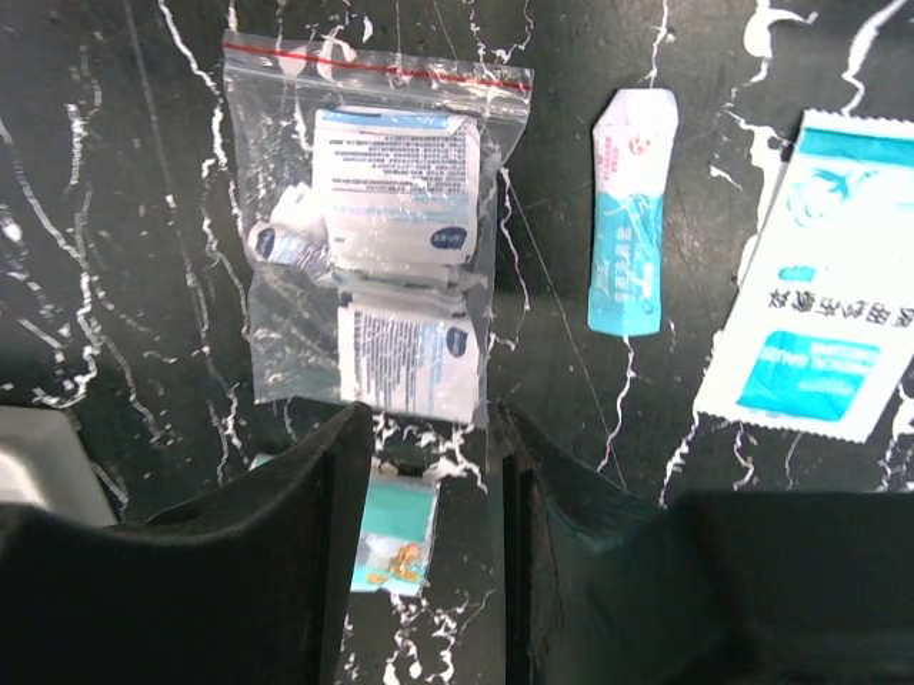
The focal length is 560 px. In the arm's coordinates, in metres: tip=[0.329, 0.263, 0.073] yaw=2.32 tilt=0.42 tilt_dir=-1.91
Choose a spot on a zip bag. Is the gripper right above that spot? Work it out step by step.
Zip bag: at (379, 229)
Where the gripper would land: (458, 332)
Gap right in the picture ≈ -0.028 m
Gap up in the picture ≈ 0.032 m
Picture right, in the arm's axes = (cos(yaw), sin(yaw)) = (cos(2.32), sin(2.32)) = (-0.681, 0.732)
Picture up, in the arm's axes = (-sin(yaw), cos(yaw)) = (-0.732, -0.681)
Move = gap right * picture right + gap up * picture up = -0.028 * (-0.681, 0.732) + 0.032 * (-0.732, -0.681) = (-0.004, -0.042) m
Goal = tip + move = (0.329, 0.263) + (-0.004, -0.042) = (0.325, 0.221) m
Distance to move = sqrt((-0.004)^2 + (-0.042)^2) = 0.042 m
Lined up (within 0.02 m)? 0.042 >= 0.02, so no
